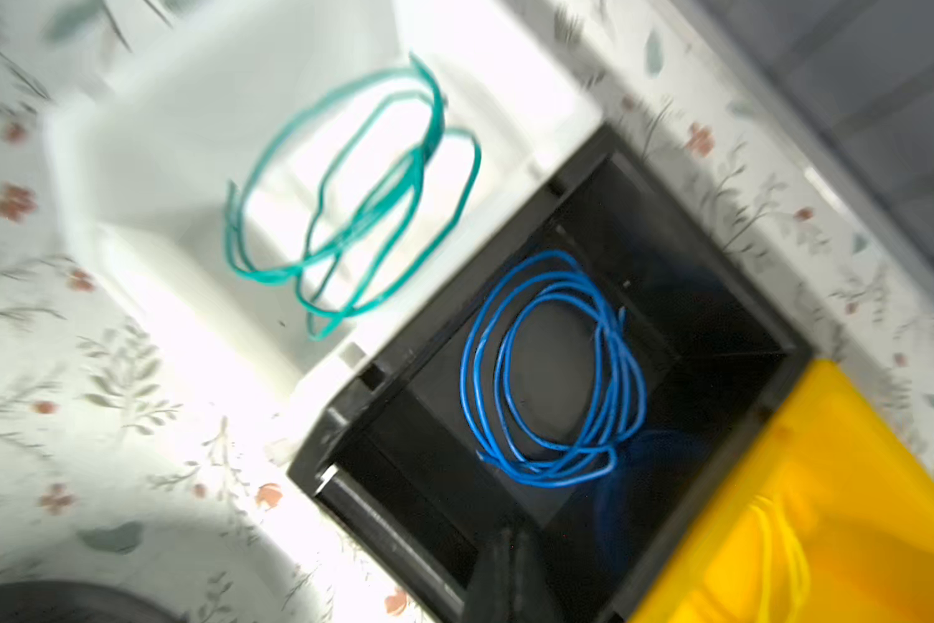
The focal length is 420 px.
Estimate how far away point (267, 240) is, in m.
0.205
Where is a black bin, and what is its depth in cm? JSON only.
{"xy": [390, 465], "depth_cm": 20.1}
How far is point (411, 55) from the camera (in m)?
0.184
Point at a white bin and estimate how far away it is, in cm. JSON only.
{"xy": [332, 17], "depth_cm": 16.8}
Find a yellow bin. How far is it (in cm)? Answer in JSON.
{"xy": [913, 585], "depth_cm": 18.8}
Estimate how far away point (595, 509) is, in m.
0.199
